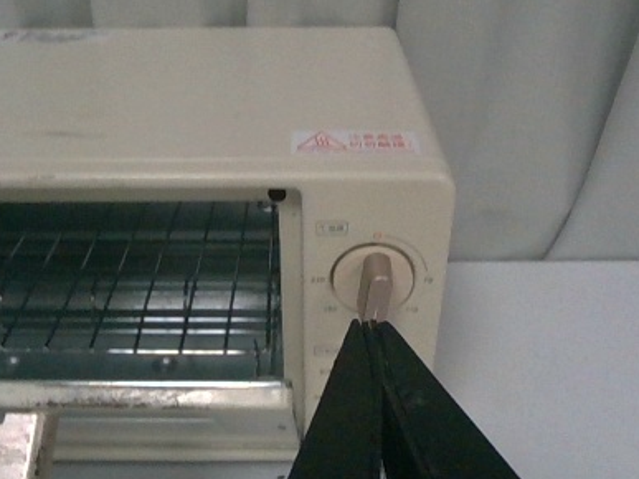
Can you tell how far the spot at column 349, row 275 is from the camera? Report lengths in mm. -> About 294 mm.
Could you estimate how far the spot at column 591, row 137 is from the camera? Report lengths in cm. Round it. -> The spot at column 591, row 137 sits about 49 cm away.
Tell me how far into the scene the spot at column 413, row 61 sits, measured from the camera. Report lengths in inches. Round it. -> Roughly 17 in from the viewpoint.
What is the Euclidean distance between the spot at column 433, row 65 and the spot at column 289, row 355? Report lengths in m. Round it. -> Best guess: 0.23 m.
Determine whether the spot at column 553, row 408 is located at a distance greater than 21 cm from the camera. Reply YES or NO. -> YES
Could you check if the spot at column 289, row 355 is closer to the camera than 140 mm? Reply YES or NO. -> NO
